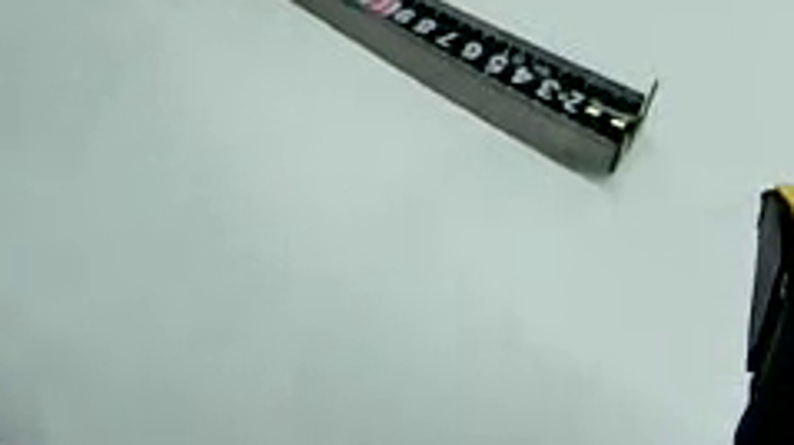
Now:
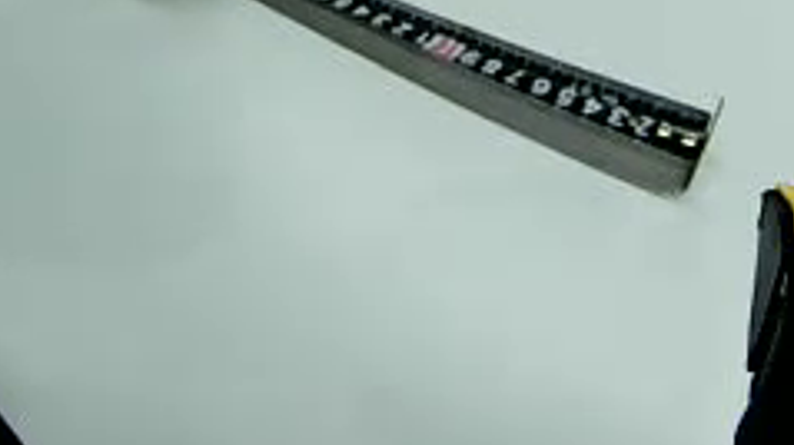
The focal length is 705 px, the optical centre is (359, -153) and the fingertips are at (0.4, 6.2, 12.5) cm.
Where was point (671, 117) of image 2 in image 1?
[603, 95]
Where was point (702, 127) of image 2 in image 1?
[635, 109]
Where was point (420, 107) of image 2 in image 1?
[352, 64]
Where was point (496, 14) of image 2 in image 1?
out of view
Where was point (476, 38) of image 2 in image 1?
out of view
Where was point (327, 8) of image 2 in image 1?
out of view
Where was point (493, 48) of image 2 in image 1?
[428, 7]
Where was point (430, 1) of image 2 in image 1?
out of view
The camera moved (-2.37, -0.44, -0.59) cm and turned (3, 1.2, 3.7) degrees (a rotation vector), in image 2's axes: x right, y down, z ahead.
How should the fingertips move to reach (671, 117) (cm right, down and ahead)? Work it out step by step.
In image 1: (603, 95)
Lens distortion: too large to triangulate
Depth by eye ≈ 20.2 cm
Right of the camera ≈ 10.2 cm
Down from the camera ≈ 8.8 cm
From the fingertips = (right, down, depth) − fingertips = (10.2, 8.8, 20.2) − (0.4, 6.2, 12.5) = (9.8, 2.6, 7.7) cm
Between the fingers? no
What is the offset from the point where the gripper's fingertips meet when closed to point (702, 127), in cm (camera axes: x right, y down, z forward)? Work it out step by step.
In image 1: (635, 109)
Lens distortion: too large to triangulate
Depth by eye ≈ 19.5 cm
Right of the camera ≈ 11.0 cm
Down from the camera ≈ 9.0 cm
From the fingertips = (right, down, depth) − fingertips = (11.0, 9.0, 19.5) − (0.4, 6.2, 12.5) = (10.6, 2.8, 7.0) cm
Between the fingers? no
